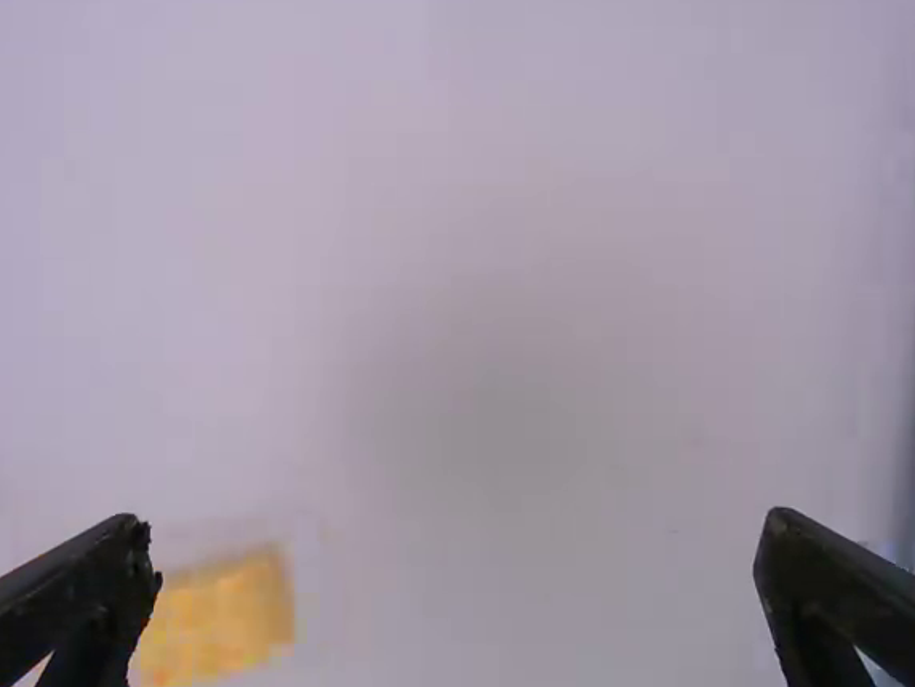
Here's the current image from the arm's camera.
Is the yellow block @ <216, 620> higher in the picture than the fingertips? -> no
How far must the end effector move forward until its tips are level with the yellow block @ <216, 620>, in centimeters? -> 8.2
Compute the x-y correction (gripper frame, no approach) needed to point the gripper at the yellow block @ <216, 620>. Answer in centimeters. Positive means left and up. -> (8.4, -12.1)
